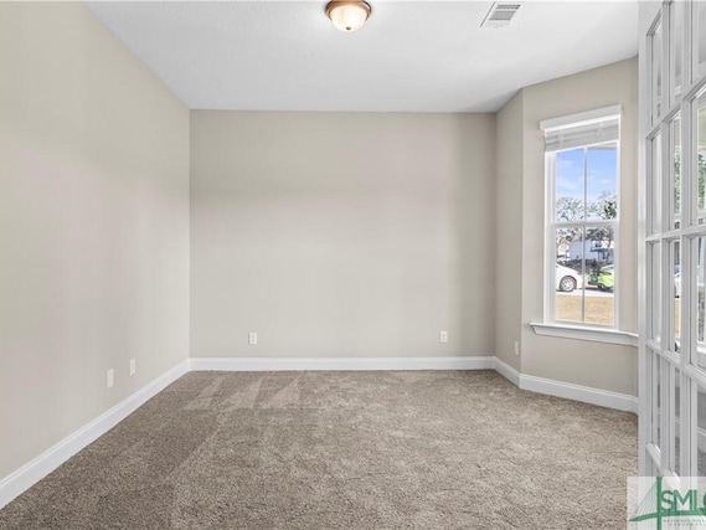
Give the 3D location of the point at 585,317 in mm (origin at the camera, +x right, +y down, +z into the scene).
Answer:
(1998, 449, 3437)

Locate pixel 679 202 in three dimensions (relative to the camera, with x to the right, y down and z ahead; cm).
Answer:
(86, -16, 105)

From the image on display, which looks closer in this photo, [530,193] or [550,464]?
[550,464]

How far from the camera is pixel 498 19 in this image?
2.65 m

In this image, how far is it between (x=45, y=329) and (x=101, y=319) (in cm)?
51

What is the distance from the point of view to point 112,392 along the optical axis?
2879mm

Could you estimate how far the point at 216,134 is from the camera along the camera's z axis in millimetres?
4314

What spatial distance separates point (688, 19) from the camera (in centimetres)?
97

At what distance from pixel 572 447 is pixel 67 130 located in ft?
12.0

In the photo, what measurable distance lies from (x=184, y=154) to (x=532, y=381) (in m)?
4.07

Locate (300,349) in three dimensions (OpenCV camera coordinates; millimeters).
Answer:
(-561, 911, 4346)

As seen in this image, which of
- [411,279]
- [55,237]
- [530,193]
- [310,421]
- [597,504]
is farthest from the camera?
[411,279]

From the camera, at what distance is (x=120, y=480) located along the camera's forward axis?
7.08ft

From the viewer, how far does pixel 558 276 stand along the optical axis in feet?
11.8

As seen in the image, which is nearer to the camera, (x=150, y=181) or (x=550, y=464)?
(x=550, y=464)

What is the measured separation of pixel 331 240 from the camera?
436 cm

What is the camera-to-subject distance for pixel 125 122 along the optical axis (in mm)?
3055

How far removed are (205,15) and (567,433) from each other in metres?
3.70

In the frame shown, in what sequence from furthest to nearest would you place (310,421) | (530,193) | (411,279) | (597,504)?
(411,279), (530,193), (310,421), (597,504)

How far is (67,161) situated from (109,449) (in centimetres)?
177

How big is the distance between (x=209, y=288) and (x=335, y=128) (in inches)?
86.3

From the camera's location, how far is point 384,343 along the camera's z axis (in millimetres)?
4371
